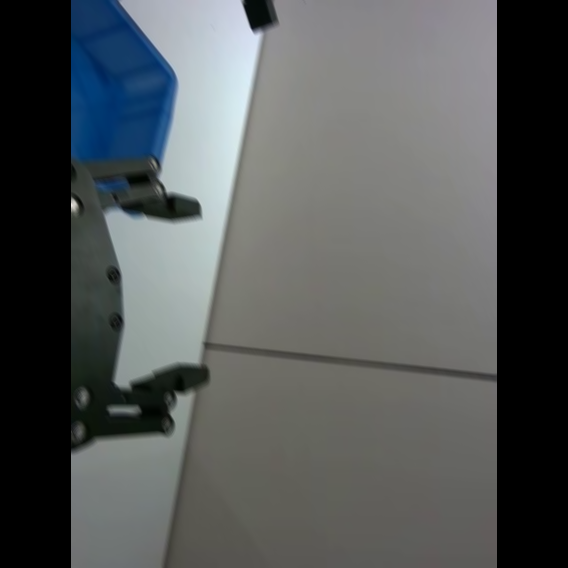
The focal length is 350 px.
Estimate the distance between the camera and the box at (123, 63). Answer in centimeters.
37.9
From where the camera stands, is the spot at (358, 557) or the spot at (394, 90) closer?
spot at (358, 557)
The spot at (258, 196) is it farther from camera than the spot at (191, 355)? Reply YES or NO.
YES
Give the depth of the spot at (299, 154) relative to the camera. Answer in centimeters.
63.3
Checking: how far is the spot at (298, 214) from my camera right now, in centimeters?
59.6
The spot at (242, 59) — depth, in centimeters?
66.2
